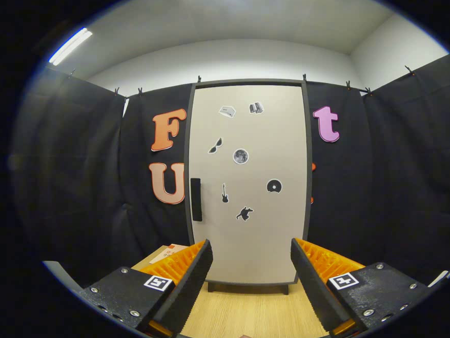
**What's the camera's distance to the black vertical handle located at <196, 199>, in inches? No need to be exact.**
approx. 18 inches

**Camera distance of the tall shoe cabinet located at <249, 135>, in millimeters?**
approx. 443 millimeters

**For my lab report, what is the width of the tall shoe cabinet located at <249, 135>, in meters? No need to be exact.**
approx. 0.35 meters

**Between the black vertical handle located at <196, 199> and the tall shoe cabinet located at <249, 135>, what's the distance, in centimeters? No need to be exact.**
approx. 25 centimeters

